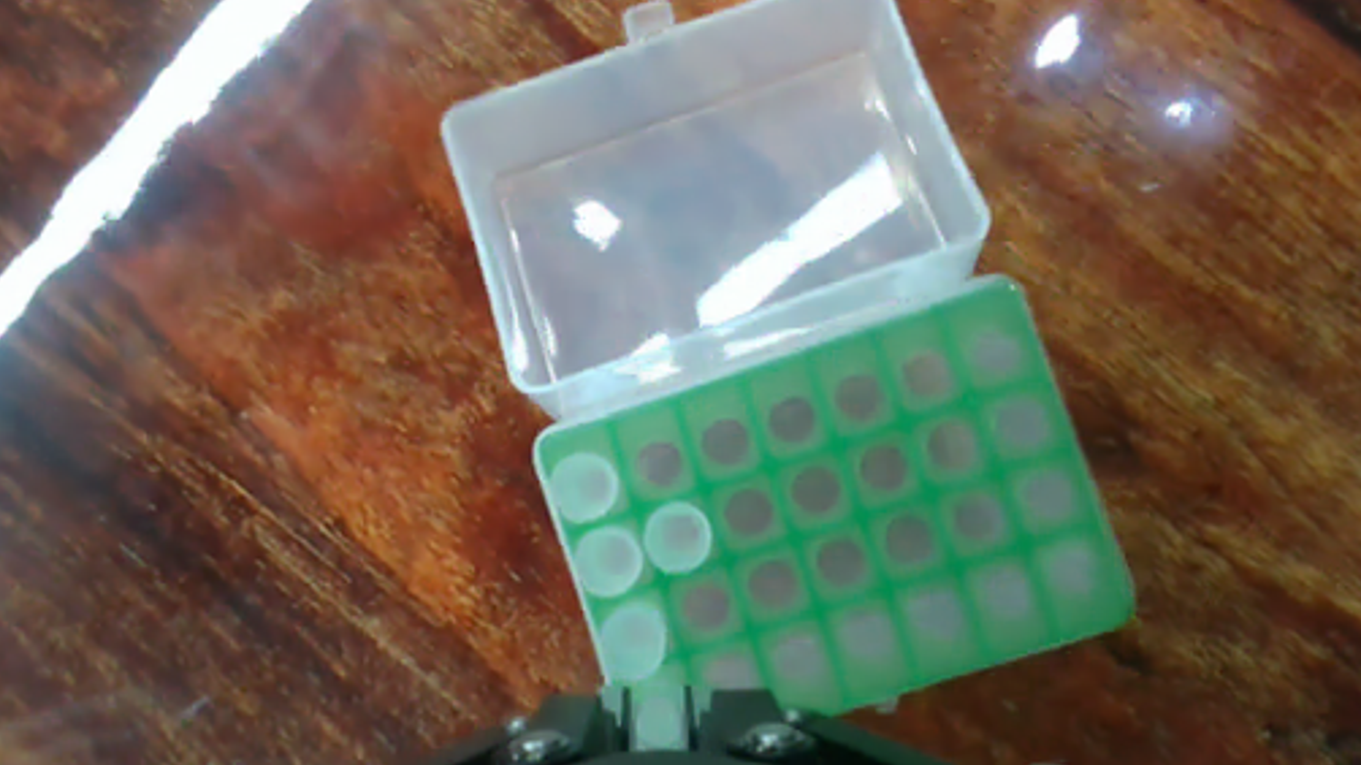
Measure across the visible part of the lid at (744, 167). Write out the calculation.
Real size ≈ 15.9 cm
Opposite edges: (482, 260), (930, 103)
Size in the image = √((930 - 482)² + (260 - 103)²) = 475 px
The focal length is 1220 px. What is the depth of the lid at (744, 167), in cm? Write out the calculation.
Distance = focal length · real size / size in the image = 1220 · 15.9 / 475 = 40.8 cm
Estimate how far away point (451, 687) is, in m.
0.431
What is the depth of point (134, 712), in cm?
43.6
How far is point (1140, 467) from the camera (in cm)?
42.2
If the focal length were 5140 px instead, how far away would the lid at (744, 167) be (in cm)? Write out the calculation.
Distance = focal length · real size / size in the image = 5140 · 15.9 / 475 = 172.1 cm
